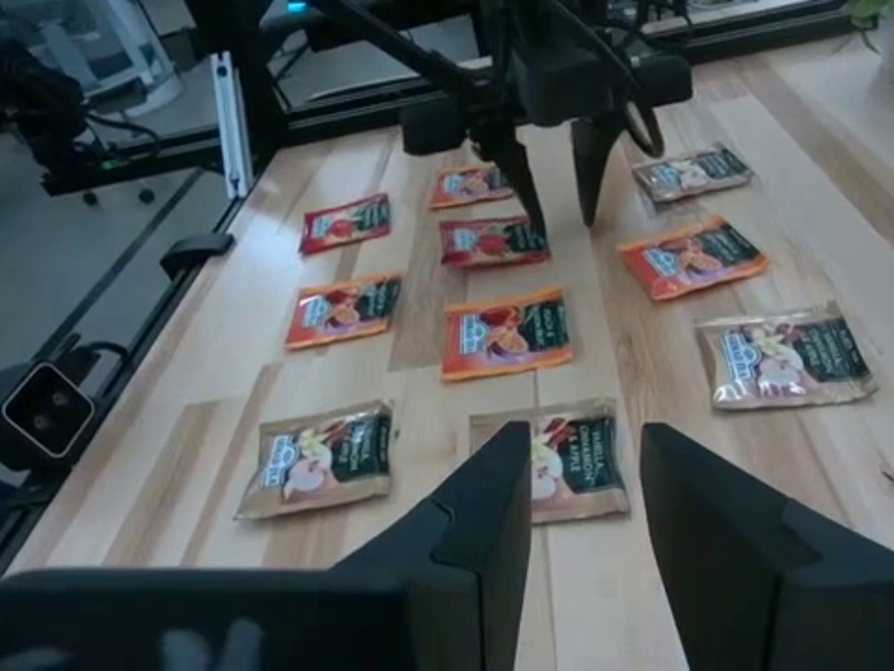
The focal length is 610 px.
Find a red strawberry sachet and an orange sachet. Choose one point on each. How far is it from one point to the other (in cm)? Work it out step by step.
Red strawberry sachet: at (354, 222), depth ≈ 50.6 cm
Orange sachet: at (503, 334), depth ≈ 36.0 cm
Difference in the image plane ≈ 16.2 cm
Depth difference = 50.6 − 36.0 = 14.6 cm
Straight-line distance = √(difference in the image plane² + depth difference²) = √(16.2² + 14.6²) = 21.8 cm
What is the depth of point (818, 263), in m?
0.363
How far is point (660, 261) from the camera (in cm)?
38.2
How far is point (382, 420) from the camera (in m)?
0.327
